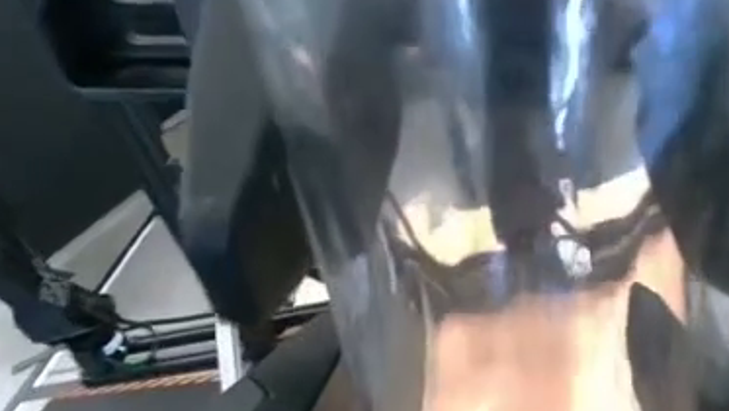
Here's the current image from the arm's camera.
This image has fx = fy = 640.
Q: Please tell me the depth of the surface at (135,22) as seen from the camera. Measure in cm. Answer in a sentence.
A: In camera coordinates, the surface at (135,22) has a depth of 13.8 cm.
Q: what is distance of the surface at (88,61) to the camera
Measure in cm. Answer in a sentence.
A: The surface at (88,61) has a depth from the camera of 13.9 cm.
Q: Compared with the surface at (135,65), is the surface at (210,169) closer to the camera?
A: Yes
Q: how far between the surface at (630,292) and the surface at (284,368)
Measure in cm. Answer in a sentence.
A: Taking depth into account, the surface at (630,292) and the surface at (284,368) are 4.3 cm apart.
Q: Could you tell me how far apart the surface at (716,368) and the surface at (135,22) really are? Measure in cm. Answer in a sentence.
A: Taking depth into account, the surface at (716,368) and the surface at (135,22) are 12.5 cm apart.
Q: In the actual world, the surface at (135,65) is how far from the surface at (210,169)? Measure in cm. Answer in a sentence.
A: Measured in 3D, the distance from the surface at (135,65) to the surface at (210,169) is 9.0 cm.
